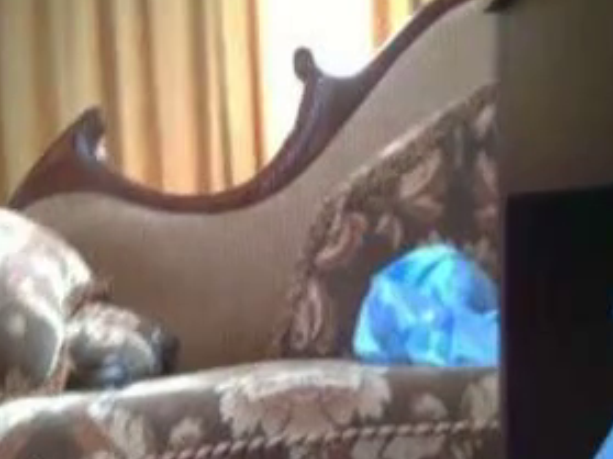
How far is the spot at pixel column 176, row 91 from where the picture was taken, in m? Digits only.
2.54
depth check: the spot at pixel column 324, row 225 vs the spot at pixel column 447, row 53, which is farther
spot at pixel column 447, row 53
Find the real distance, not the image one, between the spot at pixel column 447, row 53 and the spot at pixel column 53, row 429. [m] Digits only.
1.32
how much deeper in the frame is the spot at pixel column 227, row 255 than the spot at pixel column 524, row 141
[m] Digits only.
1.24
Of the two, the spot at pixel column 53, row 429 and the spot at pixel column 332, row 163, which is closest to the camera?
spot at pixel column 53, row 429
